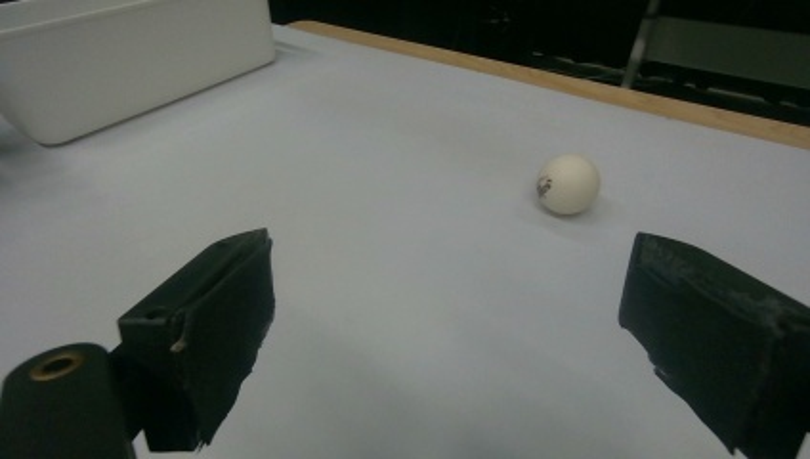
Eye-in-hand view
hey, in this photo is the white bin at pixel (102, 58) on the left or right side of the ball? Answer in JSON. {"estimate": "left"}
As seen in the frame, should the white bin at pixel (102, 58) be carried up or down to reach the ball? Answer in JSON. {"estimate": "down"}
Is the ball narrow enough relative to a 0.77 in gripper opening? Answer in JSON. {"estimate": false}
